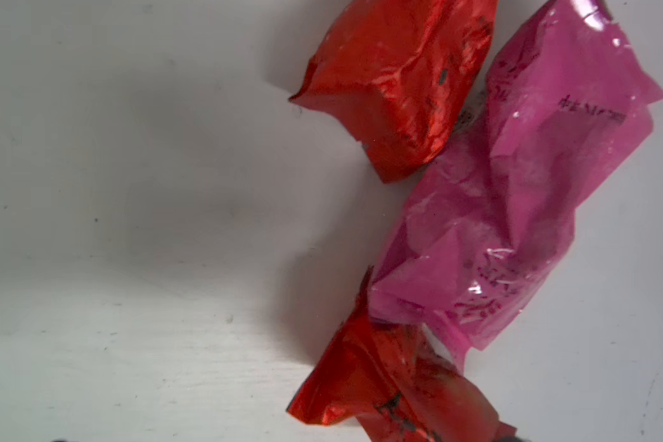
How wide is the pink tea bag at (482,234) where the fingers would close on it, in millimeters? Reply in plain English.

Best guess: 46 millimetres.

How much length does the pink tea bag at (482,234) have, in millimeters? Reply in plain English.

Looks like 115 millimetres.

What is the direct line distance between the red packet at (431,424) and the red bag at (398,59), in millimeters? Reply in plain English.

Straight line: 105 millimetres.

